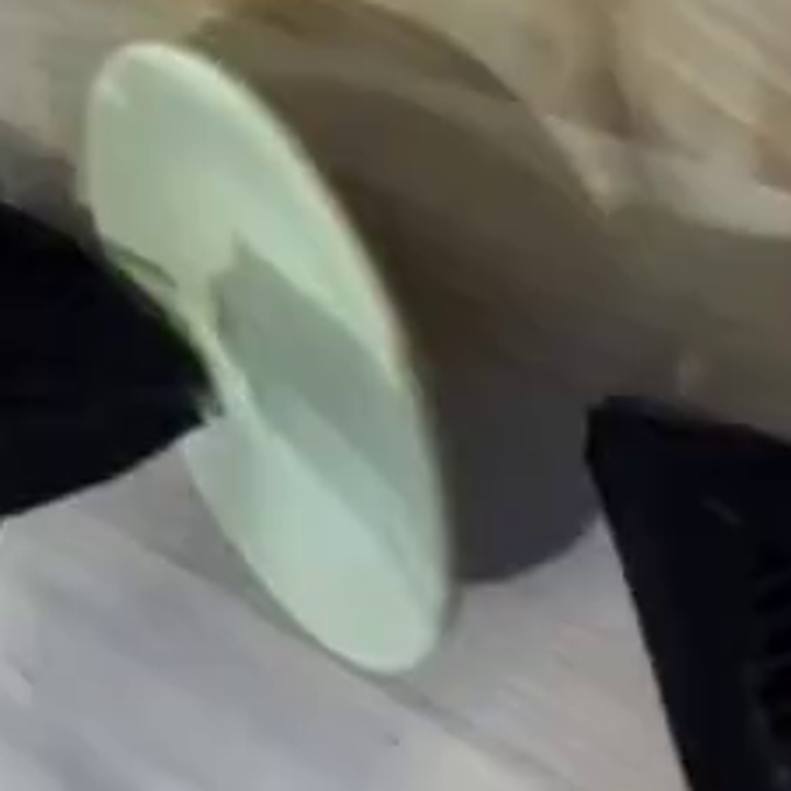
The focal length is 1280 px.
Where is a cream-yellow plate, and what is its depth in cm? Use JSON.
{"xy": [222, 225], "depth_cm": 21.5}
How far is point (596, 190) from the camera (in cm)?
19.3
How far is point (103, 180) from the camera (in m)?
0.24
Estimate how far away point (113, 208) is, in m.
0.25
